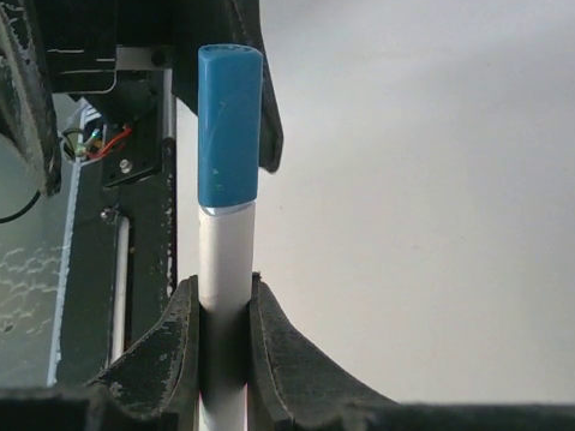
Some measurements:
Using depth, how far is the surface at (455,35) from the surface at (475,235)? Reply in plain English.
Taking depth into account, the surface at (455,35) and the surface at (475,235) are 0.194 meters apart.
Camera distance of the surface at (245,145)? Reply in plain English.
Measured from the camera, the surface at (245,145) is 0.102 meters away.
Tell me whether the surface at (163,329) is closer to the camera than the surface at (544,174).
Yep
